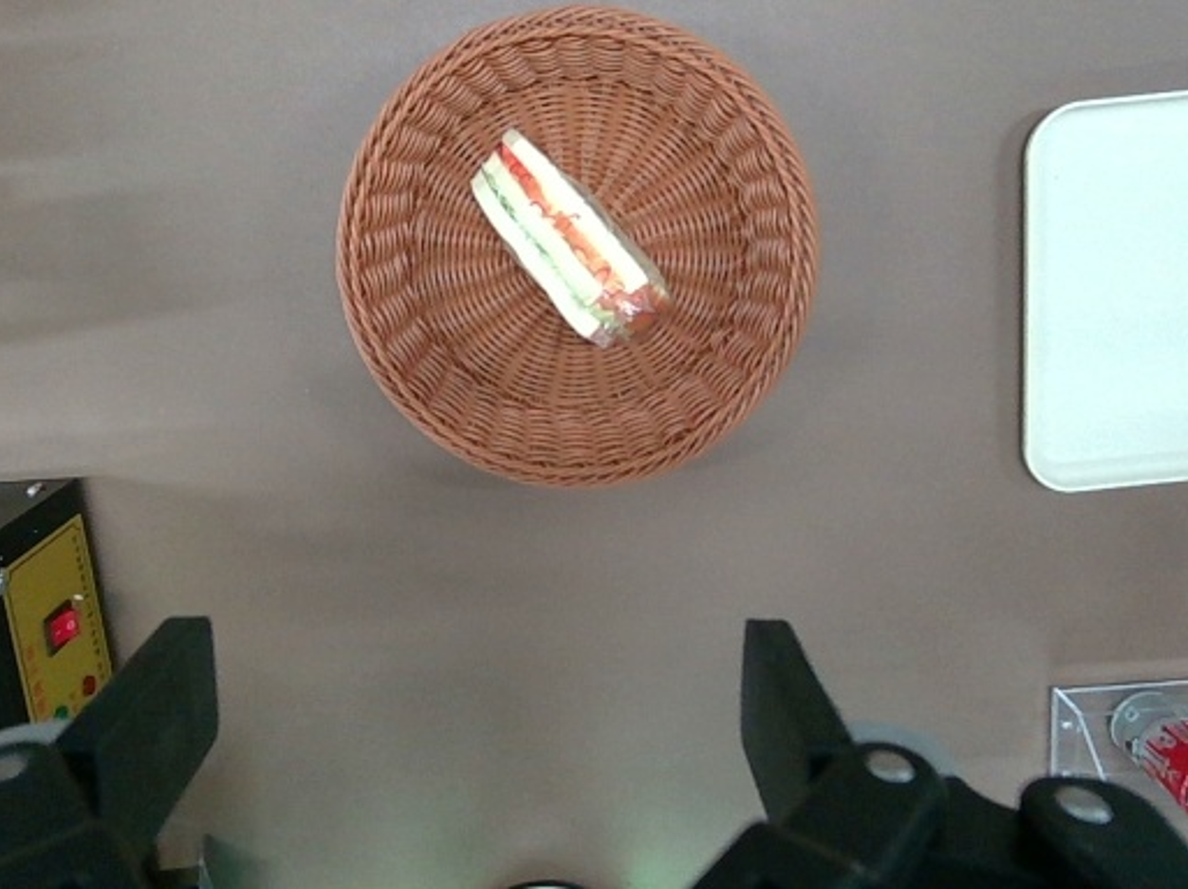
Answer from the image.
From the lens, the sandwich is about 0.502m away.
The round reddish-brown wicker basket is approximately 0.292m in width.
From the image, the width of the sandwich is estimated at 0.053m.
